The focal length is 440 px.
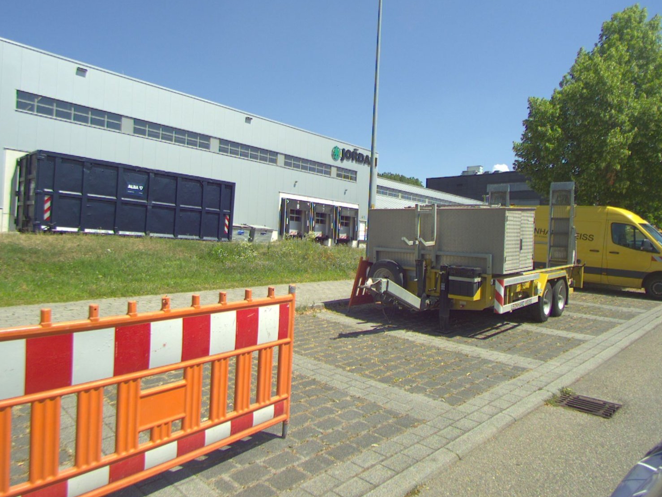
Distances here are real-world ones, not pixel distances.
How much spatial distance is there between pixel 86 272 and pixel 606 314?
36.9ft

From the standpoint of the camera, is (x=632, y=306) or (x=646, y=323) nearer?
(x=646, y=323)

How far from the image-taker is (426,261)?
7580mm

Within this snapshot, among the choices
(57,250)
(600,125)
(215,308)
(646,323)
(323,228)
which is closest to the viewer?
(215,308)

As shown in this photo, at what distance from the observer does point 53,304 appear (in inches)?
281

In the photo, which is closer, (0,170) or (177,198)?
(177,198)

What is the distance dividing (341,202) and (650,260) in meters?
36.4

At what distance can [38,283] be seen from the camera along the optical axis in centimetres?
859

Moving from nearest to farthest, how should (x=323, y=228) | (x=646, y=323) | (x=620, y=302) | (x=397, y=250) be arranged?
(x=397, y=250) < (x=646, y=323) < (x=620, y=302) < (x=323, y=228)

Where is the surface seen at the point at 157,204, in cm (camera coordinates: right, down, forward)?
(-606, -147, 1505)

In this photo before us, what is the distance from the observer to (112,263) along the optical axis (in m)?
10.7

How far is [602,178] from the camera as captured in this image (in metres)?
14.7

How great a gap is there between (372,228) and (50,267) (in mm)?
7270

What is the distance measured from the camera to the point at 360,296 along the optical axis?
28.8 feet

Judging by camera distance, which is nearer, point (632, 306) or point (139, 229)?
point (632, 306)

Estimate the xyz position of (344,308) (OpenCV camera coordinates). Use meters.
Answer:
(0.26, 1.13, 8.74)

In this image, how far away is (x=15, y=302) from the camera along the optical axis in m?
6.97

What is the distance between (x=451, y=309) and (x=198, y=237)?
1133 centimetres

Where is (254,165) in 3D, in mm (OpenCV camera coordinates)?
(-6912, -7194, 39578)

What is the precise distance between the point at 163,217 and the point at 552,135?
13800mm

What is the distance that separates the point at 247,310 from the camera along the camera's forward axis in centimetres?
749

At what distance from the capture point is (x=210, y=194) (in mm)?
16581

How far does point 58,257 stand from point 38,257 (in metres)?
0.47
